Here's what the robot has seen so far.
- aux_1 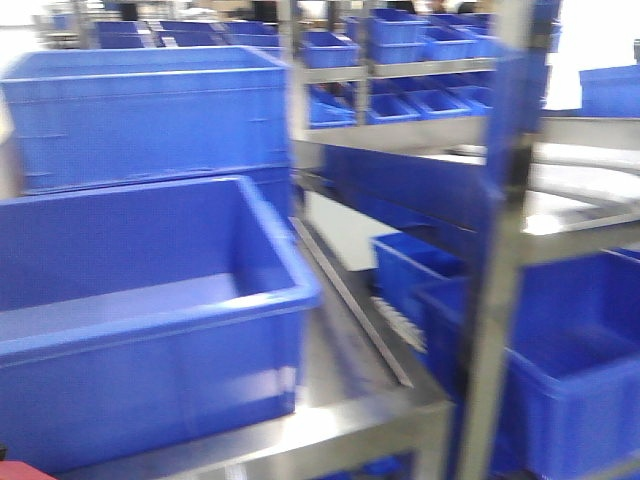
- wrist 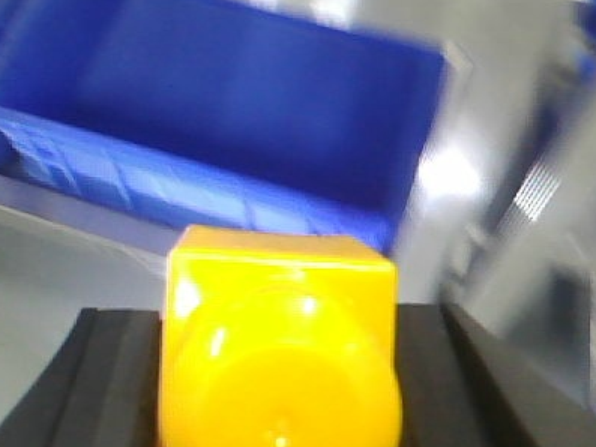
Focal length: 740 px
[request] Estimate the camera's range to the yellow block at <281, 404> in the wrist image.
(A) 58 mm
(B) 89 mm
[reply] (B)
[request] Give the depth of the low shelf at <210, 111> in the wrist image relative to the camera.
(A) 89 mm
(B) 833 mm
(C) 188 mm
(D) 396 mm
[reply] (B)
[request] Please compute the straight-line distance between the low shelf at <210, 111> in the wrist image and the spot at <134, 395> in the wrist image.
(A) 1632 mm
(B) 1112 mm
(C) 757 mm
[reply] (C)
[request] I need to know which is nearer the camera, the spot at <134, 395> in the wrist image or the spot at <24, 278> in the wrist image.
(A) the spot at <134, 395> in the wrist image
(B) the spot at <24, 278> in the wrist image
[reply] (A)
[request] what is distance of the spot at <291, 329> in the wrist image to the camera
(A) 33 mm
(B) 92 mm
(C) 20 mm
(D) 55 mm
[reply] (B)
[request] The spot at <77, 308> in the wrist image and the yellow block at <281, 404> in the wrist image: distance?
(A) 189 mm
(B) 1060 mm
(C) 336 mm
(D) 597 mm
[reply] (B)
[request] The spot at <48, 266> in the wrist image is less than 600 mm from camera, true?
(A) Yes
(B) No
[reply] (B)
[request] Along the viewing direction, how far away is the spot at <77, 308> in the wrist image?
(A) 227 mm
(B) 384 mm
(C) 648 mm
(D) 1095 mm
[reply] (D)
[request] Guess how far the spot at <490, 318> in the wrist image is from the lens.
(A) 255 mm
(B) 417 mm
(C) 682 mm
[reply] (C)
